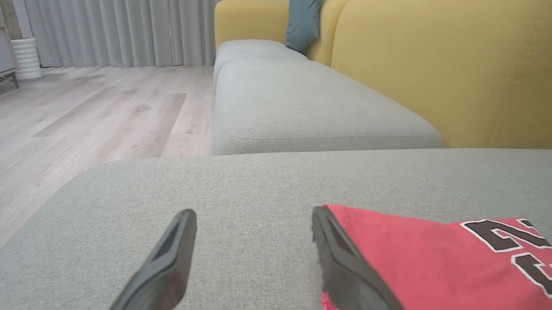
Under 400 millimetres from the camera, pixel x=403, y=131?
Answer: No
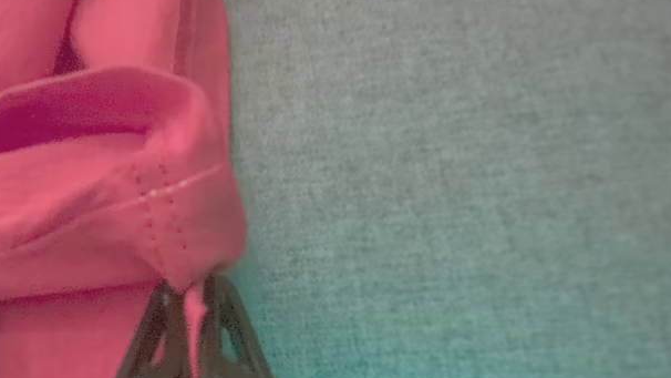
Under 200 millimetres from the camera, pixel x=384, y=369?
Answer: Yes
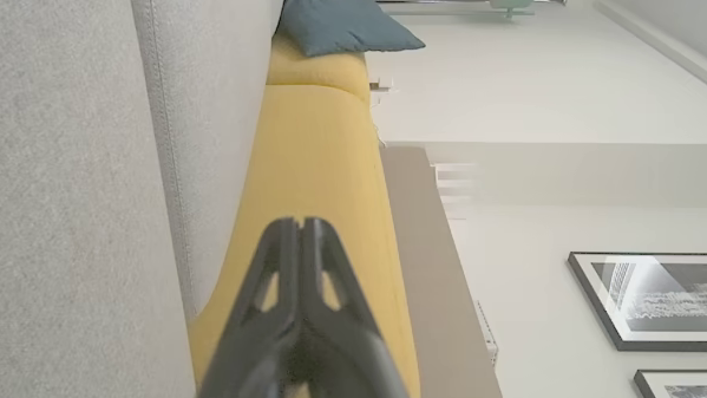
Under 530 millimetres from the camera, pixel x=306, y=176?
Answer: No
